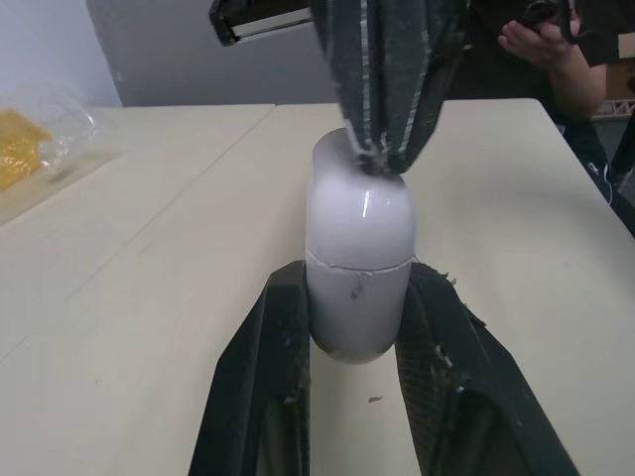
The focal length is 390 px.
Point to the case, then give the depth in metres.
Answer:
(357, 268), 0.067 metres

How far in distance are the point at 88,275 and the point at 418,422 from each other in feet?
0.971

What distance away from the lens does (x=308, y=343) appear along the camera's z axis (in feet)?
0.213

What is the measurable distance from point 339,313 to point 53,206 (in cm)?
43.3

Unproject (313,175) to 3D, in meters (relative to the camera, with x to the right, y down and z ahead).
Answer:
(-0.001, -0.012, 0.076)

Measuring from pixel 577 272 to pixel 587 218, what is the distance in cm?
7.1

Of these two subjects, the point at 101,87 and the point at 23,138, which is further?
the point at 101,87

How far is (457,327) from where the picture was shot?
2.52 inches

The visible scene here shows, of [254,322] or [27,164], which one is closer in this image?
[254,322]

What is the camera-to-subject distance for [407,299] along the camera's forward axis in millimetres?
75

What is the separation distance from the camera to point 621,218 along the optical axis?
295 mm

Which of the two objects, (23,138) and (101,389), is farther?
(23,138)

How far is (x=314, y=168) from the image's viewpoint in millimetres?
77

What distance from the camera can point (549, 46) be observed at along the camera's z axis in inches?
28.26

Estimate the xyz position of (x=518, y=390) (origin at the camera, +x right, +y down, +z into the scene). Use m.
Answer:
(0.031, 0.023, 0.060)

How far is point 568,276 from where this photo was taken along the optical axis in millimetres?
245

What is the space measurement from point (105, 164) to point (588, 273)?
0.506 metres

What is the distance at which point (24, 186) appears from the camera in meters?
0.437

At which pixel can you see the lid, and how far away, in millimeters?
[359, 213], 66 millimeters
